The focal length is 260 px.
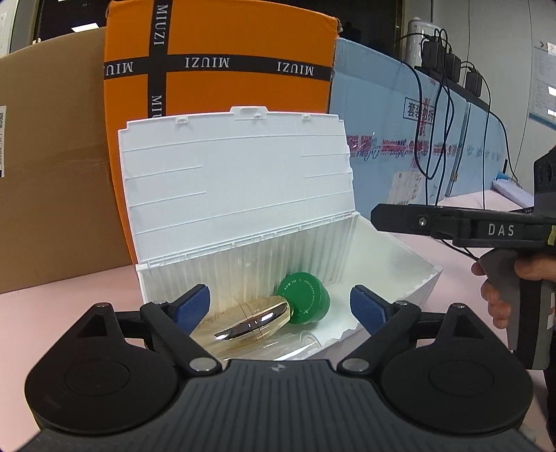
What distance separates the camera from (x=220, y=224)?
192 millimetres

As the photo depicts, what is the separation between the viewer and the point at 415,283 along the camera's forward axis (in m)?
0.205

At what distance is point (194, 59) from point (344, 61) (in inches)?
7.02

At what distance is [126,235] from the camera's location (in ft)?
0.737

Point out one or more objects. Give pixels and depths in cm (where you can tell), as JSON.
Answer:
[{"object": "brown carton", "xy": [52, 173]}, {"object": "orange carton", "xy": [222, 45], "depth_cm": 16.7}, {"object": "lid", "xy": [236, 181], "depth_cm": 19.5}, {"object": "white box", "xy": [392, 257], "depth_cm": 22.6}, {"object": "gold bottle", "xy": [243, 325], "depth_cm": 19.4}, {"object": "green jar", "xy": [306, 298], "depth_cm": 22.5}]

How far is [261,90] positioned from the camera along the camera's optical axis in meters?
0.201

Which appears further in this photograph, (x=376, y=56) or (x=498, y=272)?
(x=376, y=56)

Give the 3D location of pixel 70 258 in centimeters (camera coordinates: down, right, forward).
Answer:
(3.9, -25.6, 24.2)

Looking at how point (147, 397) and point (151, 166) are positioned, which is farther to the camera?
point (151, 166)

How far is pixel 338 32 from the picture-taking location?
0.190 meters

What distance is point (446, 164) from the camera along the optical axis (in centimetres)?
51.8

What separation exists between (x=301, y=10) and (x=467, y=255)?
1.462ft

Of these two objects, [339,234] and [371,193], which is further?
[371,193]

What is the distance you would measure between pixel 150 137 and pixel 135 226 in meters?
0.063

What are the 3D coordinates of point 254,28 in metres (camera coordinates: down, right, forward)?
(-0.162, -0.020, 0.167)

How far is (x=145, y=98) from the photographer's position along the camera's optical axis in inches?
6.57

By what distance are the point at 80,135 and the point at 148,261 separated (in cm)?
15.5

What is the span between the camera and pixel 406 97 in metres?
0.341
